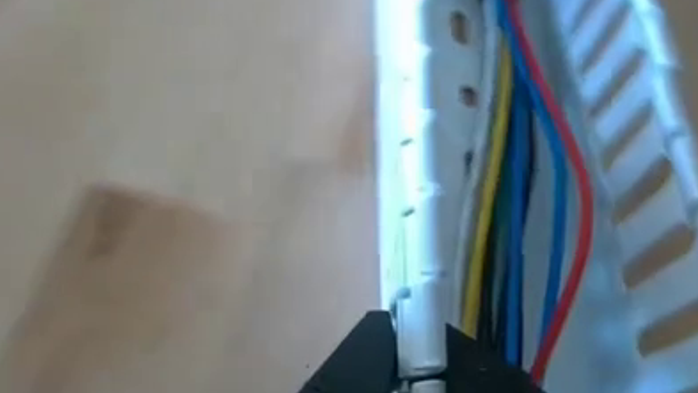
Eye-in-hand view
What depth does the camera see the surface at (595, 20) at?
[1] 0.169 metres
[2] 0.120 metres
[1]

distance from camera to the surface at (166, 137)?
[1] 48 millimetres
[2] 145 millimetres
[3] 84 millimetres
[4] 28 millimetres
[2]

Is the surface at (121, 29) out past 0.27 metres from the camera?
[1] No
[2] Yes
[1]

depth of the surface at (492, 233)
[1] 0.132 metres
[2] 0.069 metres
[1]

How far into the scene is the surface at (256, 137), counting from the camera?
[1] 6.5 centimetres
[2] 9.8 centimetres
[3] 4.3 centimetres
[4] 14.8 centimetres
[4]

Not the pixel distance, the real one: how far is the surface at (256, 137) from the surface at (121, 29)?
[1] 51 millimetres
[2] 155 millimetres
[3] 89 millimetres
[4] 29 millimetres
[1]

